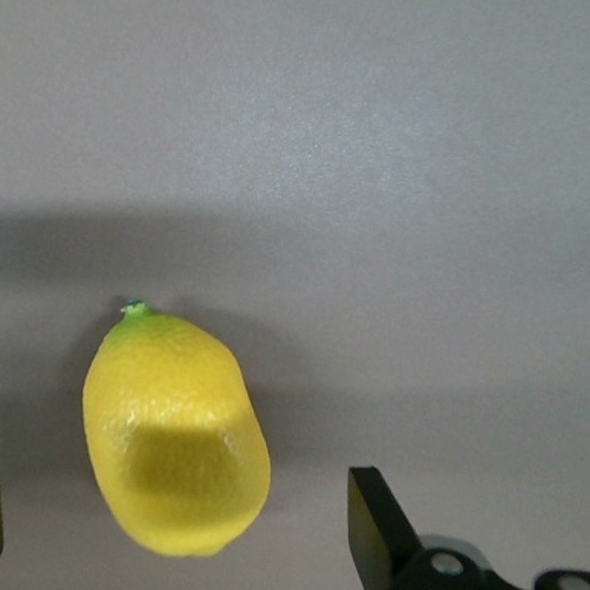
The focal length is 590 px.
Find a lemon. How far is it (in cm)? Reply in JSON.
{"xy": [178, 454], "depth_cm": 18.2}
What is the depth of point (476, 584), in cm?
9.9
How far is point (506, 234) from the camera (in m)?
0.236
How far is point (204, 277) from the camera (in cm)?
23.7
